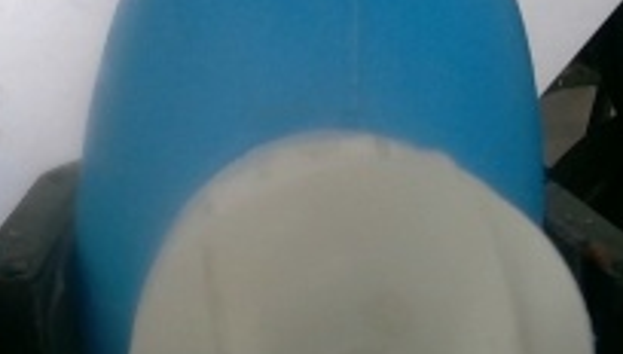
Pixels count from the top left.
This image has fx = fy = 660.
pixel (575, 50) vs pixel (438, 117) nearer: pixel (438, 117)
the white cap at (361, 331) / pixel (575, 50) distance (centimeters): 33
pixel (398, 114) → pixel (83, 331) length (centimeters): 5
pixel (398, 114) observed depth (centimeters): 7
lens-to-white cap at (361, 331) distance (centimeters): 5
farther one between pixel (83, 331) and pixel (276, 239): pixel (83, 331)
